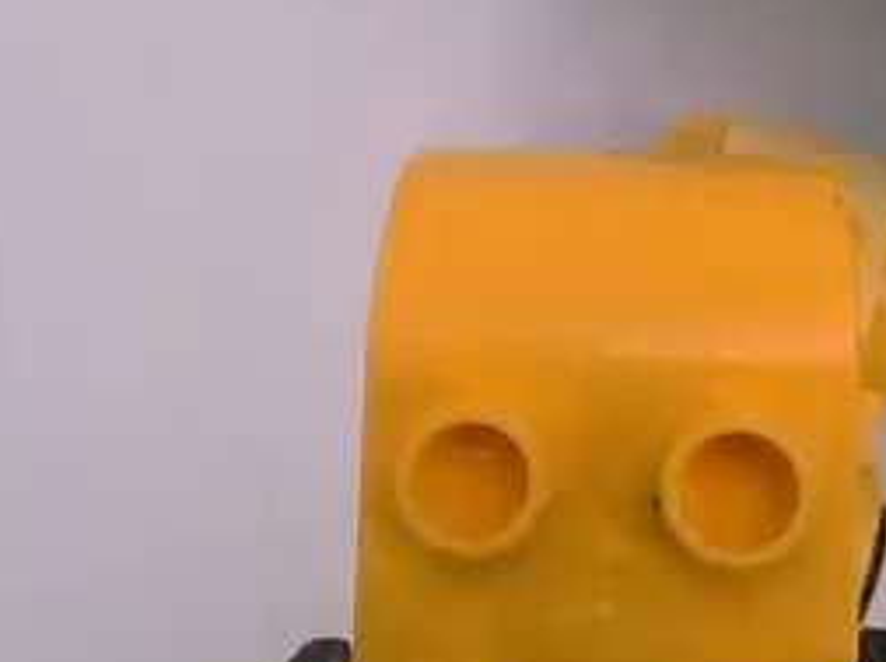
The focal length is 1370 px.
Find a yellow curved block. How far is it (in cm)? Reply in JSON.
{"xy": [618, 401], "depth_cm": 8.8}
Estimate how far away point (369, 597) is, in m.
0.09
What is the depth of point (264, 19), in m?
0.28
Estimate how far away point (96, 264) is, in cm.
26.4
